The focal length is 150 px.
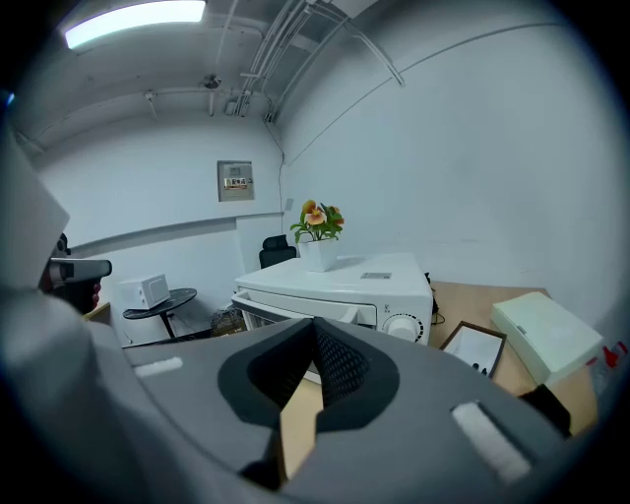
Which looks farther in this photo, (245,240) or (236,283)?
(245,240)

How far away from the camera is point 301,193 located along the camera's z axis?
5.748 ft

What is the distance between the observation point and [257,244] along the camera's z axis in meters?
1.855

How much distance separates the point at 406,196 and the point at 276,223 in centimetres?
159.8

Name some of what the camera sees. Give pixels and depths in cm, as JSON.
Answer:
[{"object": "oven", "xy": [339, 288], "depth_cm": 21.5}]

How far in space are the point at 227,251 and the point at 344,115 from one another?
1910mm

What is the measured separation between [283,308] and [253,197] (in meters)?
1.858

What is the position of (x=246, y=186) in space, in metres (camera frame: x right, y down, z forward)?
(-0.896, -0.771, 1.738)

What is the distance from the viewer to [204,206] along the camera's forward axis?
1459 millimetres

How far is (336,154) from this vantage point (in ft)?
3.911

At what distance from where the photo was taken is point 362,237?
1149mm

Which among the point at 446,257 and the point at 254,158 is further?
the point at 254,158

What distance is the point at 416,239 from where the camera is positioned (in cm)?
80.9

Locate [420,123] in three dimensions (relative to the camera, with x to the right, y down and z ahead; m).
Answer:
(0.605, -0.713, 0.606)

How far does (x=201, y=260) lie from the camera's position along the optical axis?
152.0cm

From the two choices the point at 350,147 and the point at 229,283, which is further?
the point at 229,283

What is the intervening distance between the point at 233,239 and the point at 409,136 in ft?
6.564

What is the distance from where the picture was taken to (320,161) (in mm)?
1374
